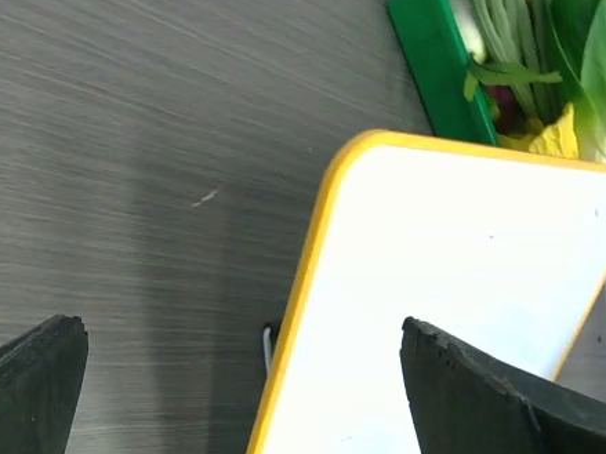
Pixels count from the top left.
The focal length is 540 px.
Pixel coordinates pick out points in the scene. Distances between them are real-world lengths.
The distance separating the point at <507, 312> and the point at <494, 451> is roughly 281 mm.
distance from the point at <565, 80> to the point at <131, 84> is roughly 374 mm
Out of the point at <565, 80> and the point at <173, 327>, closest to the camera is the point at <173, 327>.
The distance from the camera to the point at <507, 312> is 356 mm.
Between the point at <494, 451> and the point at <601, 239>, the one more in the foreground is the point at <494, 451>.
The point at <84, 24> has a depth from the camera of 327 mm.
